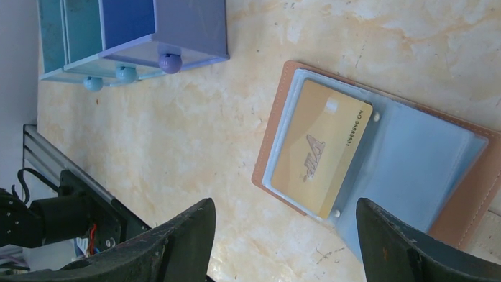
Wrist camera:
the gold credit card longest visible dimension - 8 centimeters
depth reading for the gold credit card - 21 centimeters
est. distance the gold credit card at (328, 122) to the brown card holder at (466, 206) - 10 centimeters
